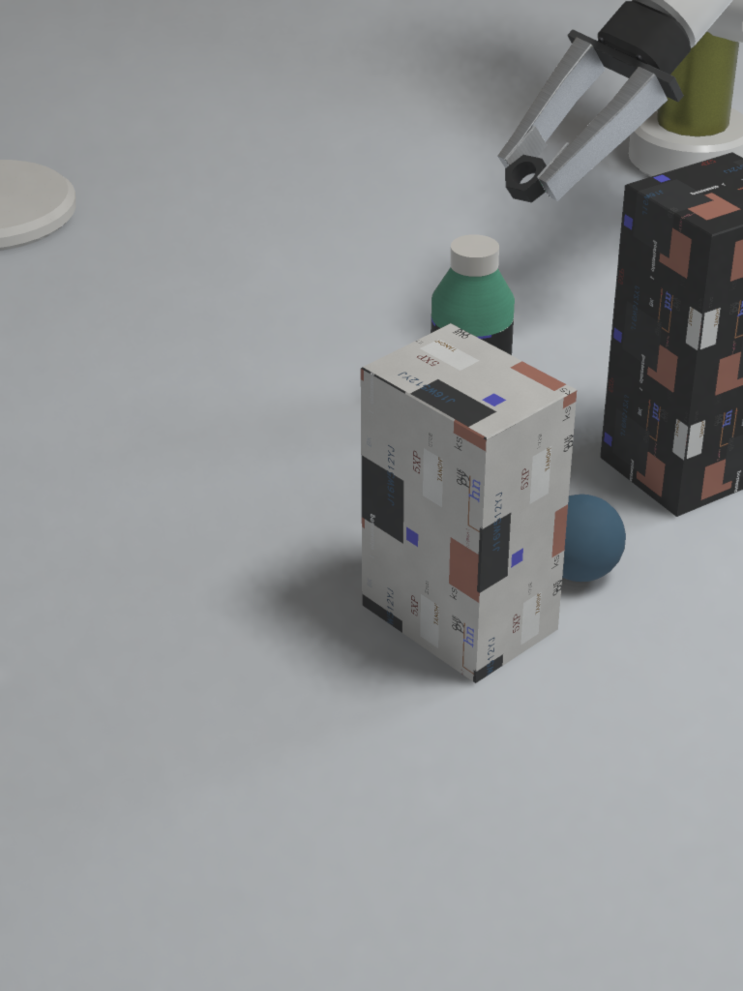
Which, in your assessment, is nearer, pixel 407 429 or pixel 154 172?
pixel 407 429

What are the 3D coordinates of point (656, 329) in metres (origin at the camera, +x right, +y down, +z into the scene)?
(0.164, -0.096, 1.010)

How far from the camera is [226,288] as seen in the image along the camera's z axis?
1280 millimetres

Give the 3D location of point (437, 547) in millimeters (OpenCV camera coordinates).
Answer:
(34, 27, 907)

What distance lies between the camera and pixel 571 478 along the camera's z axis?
3.562ft

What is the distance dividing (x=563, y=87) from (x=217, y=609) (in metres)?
0.421

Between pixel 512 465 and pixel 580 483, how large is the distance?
0.736ft

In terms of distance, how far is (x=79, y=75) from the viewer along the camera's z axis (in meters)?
1.602

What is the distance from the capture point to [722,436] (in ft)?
3.399

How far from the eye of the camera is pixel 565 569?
0.981 m

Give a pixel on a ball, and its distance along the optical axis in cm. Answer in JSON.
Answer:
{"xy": [591, 538], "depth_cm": 97.1}

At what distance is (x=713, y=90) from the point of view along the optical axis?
54.59 inches

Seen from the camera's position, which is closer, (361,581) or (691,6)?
(361,581)

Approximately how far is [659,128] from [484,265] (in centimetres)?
42.0

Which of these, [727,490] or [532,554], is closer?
[532,554]

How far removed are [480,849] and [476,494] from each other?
0.564 ft

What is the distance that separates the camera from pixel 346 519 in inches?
41.42

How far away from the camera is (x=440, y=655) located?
94.6cm
